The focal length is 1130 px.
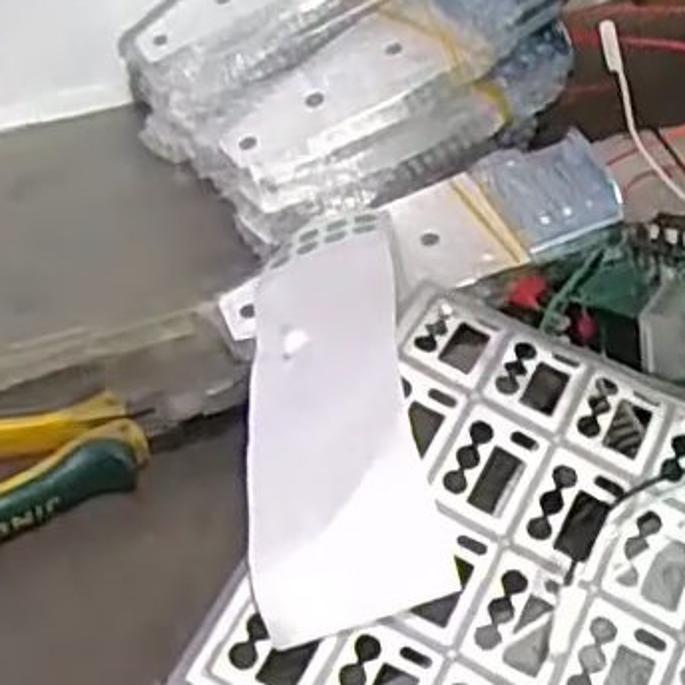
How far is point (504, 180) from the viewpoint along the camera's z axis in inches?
19.88

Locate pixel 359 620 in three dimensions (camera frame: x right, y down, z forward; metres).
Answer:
(0.005, 0.086, 0.353)

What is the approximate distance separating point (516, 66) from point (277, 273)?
169 millimetres

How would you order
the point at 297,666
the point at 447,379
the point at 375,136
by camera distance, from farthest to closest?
the point at 375,136
the point at 447,379
the point at 297,666

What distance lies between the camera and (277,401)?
0.409 meters

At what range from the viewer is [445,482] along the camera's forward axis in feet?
1.250

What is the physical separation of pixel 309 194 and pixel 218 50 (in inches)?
3.57

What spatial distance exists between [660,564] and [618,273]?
0.144 metres

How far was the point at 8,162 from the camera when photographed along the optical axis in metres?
0.576

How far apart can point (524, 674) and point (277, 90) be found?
11.82 inches

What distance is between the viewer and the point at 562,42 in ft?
1.781

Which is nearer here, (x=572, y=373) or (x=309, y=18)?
(x=572, y=373)

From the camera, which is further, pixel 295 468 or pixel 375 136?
pixel 375 136

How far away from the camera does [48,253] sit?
529mm

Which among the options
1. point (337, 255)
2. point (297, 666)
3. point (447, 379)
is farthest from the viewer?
point (337, 255)

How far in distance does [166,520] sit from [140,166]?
0.220 m

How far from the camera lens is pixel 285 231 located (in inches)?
20.30

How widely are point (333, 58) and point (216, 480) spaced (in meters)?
0.221

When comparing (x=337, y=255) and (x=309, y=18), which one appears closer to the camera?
(x=337, y=255)

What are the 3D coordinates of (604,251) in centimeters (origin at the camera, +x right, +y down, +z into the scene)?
(11.4, -3.9, 48.4)

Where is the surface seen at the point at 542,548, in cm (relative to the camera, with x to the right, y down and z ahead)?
(6.6, 6.8, 37.4)

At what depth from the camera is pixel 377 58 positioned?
20.99 inches

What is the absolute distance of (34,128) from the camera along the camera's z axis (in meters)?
0.601
